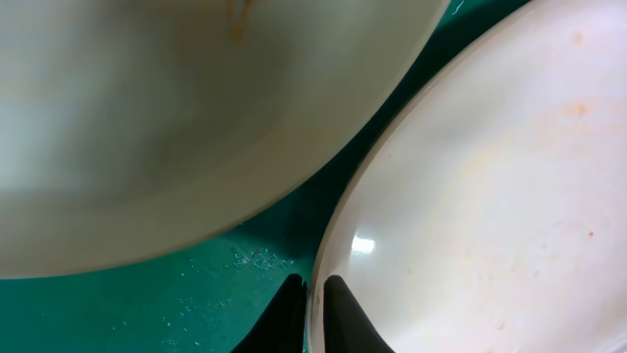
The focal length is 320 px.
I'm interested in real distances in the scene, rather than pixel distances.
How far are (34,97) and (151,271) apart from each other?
0.187 ft

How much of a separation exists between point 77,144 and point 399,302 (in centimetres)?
10.5

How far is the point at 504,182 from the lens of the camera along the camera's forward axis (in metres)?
0.10

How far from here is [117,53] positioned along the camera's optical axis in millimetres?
73

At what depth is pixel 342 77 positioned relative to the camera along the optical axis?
2.82 inches

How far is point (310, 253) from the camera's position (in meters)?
0.10

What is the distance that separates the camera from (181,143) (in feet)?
0.27

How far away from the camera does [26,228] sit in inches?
3.12

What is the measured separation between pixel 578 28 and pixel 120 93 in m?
0.12

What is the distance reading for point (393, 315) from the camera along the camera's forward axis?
0.11 metres

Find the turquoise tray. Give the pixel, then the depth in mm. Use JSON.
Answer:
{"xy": [197, 294], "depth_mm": 106}

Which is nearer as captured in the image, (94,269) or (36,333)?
(94,269)

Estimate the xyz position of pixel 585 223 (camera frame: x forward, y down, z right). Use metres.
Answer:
(0.106, 0.015, 0.091)

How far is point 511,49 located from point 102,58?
3.94 inches

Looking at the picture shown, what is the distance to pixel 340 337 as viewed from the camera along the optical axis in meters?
0.06

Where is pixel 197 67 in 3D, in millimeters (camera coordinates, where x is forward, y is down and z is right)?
(75, -26, -28)

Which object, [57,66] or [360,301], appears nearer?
[57,66]

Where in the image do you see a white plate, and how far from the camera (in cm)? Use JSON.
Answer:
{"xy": [490, 196], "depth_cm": 9.7}

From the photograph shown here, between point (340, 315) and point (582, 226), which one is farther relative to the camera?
point (582, 226)
